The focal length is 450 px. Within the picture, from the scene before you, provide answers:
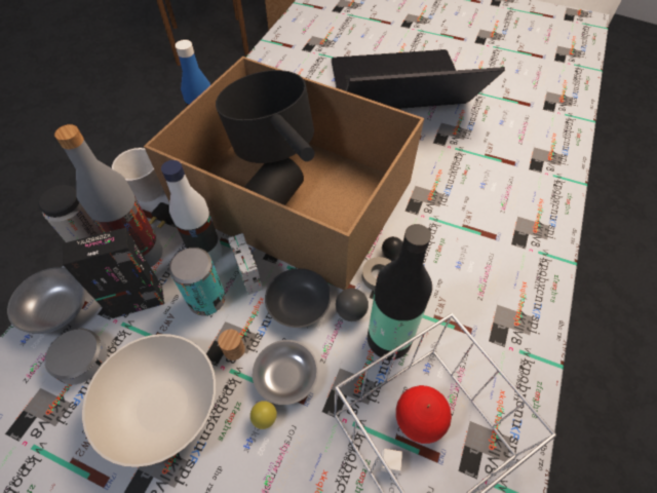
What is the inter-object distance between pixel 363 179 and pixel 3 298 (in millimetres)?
1529

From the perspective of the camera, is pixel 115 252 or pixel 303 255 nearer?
pixel 115 252

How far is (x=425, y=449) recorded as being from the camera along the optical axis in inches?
26.31

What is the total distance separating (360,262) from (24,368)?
0.590m

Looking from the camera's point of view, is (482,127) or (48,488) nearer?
(48,488)

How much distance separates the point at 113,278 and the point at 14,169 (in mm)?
1804

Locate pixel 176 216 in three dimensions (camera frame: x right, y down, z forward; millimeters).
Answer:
(-246, -49, 731)

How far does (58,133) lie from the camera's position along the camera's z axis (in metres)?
0.614

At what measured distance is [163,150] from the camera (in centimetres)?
82.8

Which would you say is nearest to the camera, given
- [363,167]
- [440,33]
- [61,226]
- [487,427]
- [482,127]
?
[487,427]

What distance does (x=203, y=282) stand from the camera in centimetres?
70.7

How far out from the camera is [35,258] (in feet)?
5.910

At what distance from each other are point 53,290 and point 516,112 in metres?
1.063

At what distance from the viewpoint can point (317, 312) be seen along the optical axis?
78.3 centimetres

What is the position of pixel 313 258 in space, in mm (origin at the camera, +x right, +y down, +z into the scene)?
(-26, 20, 783)

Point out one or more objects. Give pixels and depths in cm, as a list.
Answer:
- can (75, 355): 71.4 cm
- ball (391, 248): 82.3 cm
- bottle (108, 195): 68.6 cm
- box (245, 264): 76.2 cm

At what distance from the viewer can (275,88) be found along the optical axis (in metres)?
0.908

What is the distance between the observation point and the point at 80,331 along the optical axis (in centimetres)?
73.7
